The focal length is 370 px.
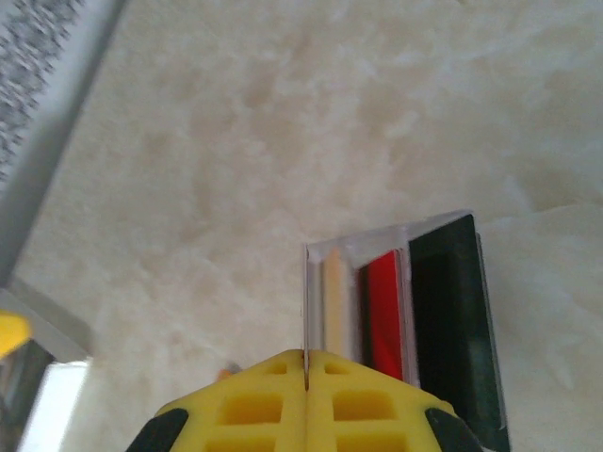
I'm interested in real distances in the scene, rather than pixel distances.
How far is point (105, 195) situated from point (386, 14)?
372mm

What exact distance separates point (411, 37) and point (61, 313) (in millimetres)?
471

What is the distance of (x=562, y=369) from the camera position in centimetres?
18.3

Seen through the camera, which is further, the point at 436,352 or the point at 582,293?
the point at 582,293

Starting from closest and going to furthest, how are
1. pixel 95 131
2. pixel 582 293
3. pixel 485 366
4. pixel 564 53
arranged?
pixel 485 366, pixel 582 293, pixel 564 53, pixel 95 131

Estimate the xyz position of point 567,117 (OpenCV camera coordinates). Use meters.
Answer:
(0.152, -0.065, 0.209)

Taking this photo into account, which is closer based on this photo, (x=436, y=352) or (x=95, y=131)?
(x=436, y=352)

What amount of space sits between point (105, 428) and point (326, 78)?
380mm

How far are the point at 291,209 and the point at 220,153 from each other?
0.368 ft

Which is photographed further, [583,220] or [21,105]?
[21,105]

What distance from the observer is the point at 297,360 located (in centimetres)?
8.4

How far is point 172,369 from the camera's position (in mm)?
321

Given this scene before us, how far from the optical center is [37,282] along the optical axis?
0.49m

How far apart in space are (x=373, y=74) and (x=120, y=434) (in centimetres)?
38.2

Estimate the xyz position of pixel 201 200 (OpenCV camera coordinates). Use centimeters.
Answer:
(-9.7, -2.9, 35.7)

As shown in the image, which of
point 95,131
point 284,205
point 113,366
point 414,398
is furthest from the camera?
point 95,131

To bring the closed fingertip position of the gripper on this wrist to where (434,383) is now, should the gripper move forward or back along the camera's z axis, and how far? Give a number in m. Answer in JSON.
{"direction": "forward", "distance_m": 0.062}

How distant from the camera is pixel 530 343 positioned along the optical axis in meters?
0.19

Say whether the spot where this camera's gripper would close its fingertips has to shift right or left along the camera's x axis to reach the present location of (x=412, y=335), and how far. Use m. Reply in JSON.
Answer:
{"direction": "right", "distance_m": 0.049}

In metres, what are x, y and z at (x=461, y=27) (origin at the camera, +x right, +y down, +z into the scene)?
(0.112, -0.143, 0.258)

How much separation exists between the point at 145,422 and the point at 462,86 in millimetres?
369

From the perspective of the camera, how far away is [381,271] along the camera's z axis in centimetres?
19.2

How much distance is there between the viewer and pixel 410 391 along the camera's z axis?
6.9 cm

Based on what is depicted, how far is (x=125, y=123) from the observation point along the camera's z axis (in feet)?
1.55

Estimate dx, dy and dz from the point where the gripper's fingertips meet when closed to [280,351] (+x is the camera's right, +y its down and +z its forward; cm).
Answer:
(-1.6, 5.3, 17.6)

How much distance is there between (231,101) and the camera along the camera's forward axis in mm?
371

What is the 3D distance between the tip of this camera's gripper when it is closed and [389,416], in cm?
3.2
